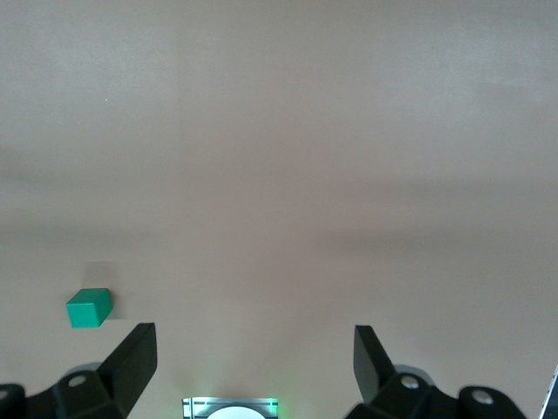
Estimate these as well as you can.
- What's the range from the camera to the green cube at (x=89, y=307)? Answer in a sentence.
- Its depth is about 0.566m.
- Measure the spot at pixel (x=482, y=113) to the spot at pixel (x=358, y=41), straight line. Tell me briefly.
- Around 0.233m, point to point.
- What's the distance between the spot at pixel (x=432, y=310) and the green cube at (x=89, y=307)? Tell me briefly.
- Roughly 0.622m in a straight line.
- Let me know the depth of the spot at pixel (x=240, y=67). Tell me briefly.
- Roughly 0.507m.
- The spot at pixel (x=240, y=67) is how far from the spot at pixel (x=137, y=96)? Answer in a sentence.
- The distance is about 0.164m.
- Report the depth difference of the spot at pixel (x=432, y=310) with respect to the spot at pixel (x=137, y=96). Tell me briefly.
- About 0.132m further away.
